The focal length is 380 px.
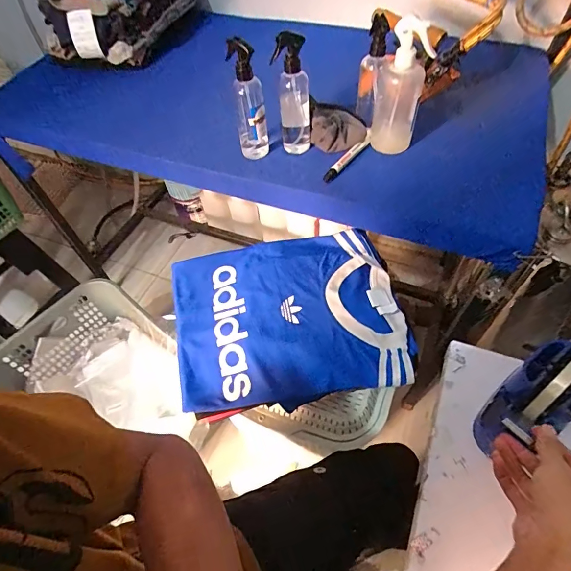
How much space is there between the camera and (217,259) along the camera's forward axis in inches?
26.65

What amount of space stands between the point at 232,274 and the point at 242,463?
2.150 feet

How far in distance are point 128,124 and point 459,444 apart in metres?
1.023

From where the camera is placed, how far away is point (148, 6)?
0.918m

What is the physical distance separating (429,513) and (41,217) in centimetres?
200.1

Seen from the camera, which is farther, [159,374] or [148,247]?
[148,247]

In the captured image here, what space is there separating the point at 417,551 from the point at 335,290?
350mm

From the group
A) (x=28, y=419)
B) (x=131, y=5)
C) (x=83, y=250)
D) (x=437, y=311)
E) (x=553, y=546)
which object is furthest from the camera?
(x=83, y=250)

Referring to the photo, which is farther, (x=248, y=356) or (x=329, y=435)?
(x=329, y=435)

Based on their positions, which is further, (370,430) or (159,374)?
(159,374)

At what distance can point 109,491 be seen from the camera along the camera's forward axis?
10.47 inches

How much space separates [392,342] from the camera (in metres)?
0.566

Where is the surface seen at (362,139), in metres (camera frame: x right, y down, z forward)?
(0.141, -0.268, 0.692)

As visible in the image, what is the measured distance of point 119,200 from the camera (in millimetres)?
1983

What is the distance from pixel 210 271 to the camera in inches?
26.31

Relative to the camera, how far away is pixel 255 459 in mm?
1063

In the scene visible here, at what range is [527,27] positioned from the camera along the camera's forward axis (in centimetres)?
78.4

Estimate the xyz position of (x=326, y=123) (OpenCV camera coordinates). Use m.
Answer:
(0.071, -0.282, 0.654)

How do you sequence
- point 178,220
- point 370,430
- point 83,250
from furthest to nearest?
1. point 178,220
2. point 83,250
3. point 370,430

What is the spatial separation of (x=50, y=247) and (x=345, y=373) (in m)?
1.814

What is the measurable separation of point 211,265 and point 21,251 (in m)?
0.945

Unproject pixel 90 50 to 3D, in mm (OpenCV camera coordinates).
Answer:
(-468, -565, 903)

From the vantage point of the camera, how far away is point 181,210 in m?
1.641
